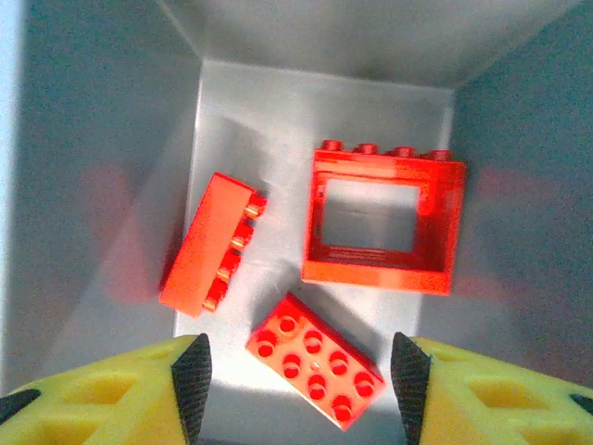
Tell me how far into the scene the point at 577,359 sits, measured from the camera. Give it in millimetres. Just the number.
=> 87
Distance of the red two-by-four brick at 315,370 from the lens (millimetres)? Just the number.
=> 172
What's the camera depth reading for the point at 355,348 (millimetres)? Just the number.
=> 190
